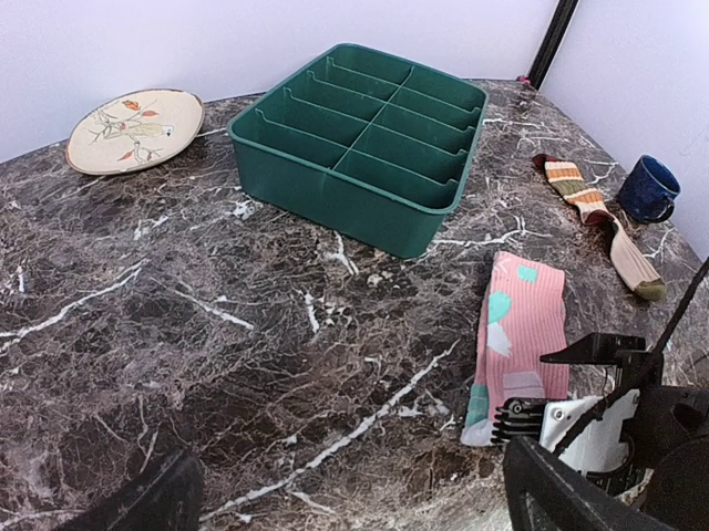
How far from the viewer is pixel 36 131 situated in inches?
16.81

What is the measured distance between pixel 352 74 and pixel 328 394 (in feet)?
1.37

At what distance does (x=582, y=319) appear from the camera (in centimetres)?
37.0

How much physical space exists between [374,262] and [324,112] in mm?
187

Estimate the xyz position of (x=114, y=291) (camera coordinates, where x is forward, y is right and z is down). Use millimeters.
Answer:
(318, -220, 23)

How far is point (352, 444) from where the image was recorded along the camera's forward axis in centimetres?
27.2

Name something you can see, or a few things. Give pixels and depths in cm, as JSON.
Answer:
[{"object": "blue mug", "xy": [649, 189], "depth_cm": 45.1}, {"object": "green divided tray", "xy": [332, 200], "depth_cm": 35.3}, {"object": "pink sock", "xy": [521, 332], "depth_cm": 32.7}, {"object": "round beige patterned plate", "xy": [132, 128], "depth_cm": 44.8}, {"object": "tan sock", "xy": [597, 217], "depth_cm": 44.6}]

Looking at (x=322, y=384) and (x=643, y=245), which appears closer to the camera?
(x=322, y=384)

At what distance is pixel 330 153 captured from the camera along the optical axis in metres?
0.38

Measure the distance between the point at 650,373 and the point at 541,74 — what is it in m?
0.84

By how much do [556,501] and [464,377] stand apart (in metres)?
0.27

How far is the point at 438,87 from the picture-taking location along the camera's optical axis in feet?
1.64

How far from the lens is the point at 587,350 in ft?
0.75

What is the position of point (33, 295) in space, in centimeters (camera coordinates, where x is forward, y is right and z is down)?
(29.7, -31.8, 2.9)

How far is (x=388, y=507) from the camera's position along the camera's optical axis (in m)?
0.24

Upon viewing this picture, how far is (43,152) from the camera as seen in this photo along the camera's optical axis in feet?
1.39

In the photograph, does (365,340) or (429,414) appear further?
(365,340)

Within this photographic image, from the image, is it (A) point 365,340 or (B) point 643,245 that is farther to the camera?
(B) point 643,245
